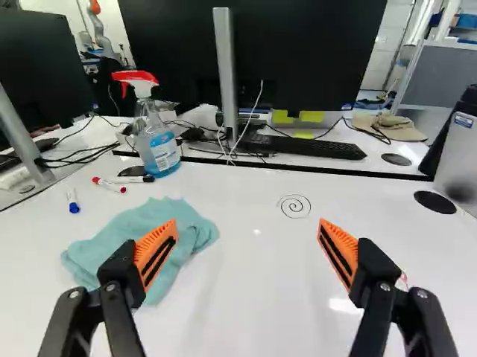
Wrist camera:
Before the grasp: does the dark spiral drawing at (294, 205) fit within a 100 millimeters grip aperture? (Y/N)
Y

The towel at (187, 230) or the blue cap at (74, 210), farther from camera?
the blue cap

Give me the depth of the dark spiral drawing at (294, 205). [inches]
around 16.8 inches

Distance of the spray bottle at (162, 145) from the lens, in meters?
around 0.484 meters

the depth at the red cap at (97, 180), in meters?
around 0.484 meters

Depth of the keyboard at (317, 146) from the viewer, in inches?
around 24.6 inches

